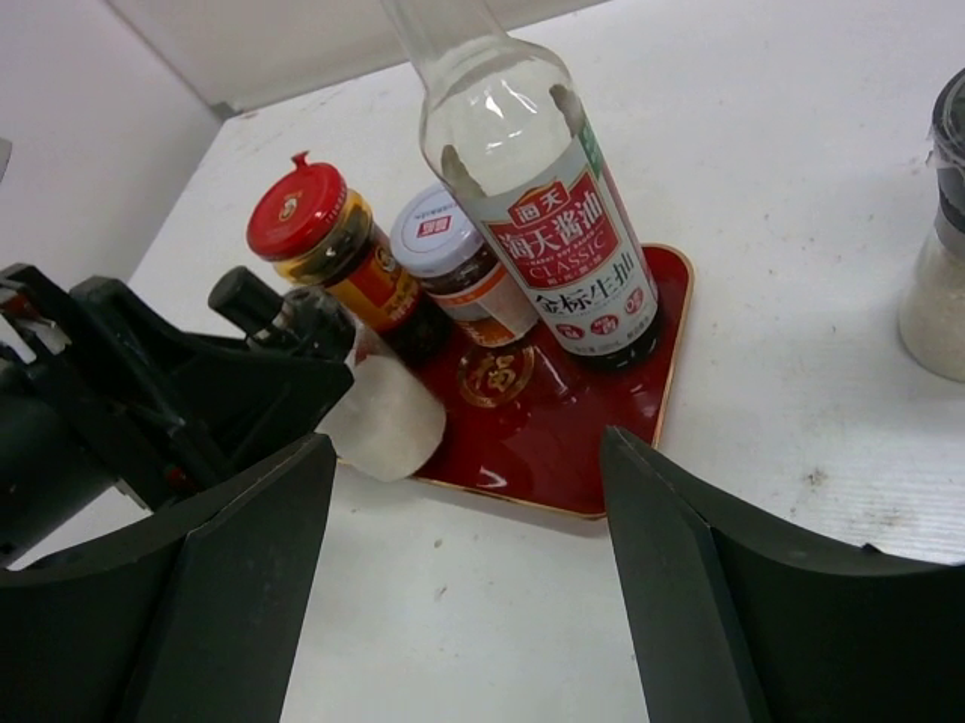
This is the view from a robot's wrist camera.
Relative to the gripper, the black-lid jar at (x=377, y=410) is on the left.
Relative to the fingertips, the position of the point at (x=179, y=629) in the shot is lower.
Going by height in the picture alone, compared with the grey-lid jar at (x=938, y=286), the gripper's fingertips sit lower.
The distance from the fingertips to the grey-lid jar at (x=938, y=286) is 0.21 m.
